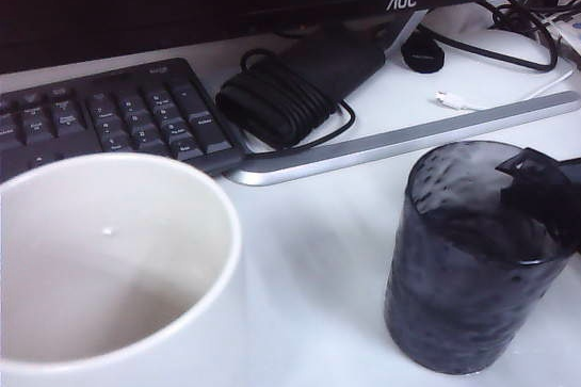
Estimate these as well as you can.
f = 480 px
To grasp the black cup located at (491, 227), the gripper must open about 2.6 inches.
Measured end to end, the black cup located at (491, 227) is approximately 4.6 inches.
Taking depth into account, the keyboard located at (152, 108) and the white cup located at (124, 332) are 7.3 inches apart.
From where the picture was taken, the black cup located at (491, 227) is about 9.0 inches away.
